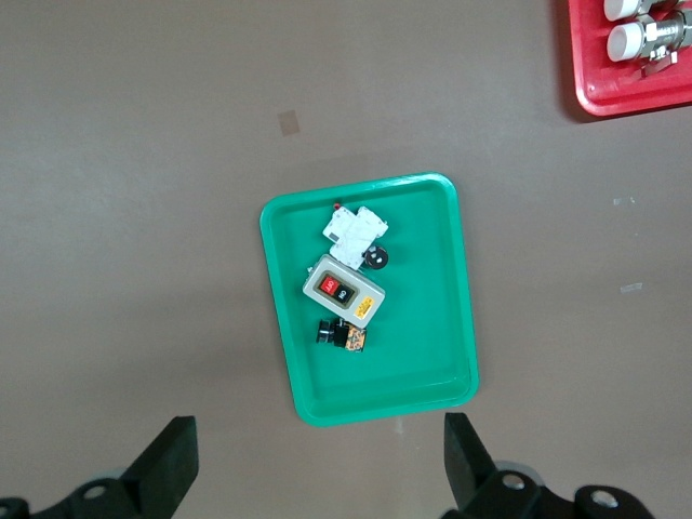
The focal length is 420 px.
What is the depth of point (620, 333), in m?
0.612
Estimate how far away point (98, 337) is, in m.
0.604
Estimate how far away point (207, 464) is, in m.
0.637
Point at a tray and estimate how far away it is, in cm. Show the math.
Location: (416, 364)
Edges: (354, 184), (391, 415)
Size in pixels = √((391 − 354)² + (415 − 184)²) = 234 px
True size ≈ 33.1 cm
Depth = focal length × true size / size in pixels = 420 × 33.1 / 234 = 59.4 cm
